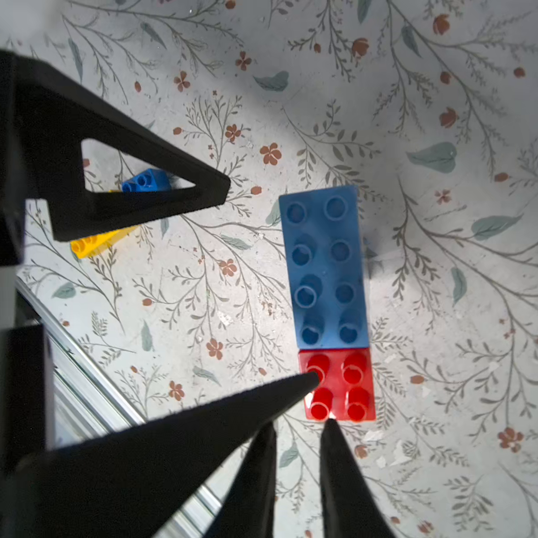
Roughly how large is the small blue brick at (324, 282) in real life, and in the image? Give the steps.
True size ≈ 6.3 cm
Edge pixels: (317, 190), (330, 348)
Size in pixels = √((330 − 317)² + (348 − 190)²) = 159 px
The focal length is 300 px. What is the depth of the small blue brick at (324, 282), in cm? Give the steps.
Depth = focal length × true size ÷ size in pixels = 300 × 6.3 ÷ 159 = 11.9 cm
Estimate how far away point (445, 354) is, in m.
0.234
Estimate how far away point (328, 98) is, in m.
0.224
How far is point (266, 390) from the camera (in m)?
0.083
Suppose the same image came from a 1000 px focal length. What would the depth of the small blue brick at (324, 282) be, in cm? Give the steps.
Depth = focal length × true size ÷ size in pixels = 1000 × 6.3 ÷ 159 = 39.6 cm
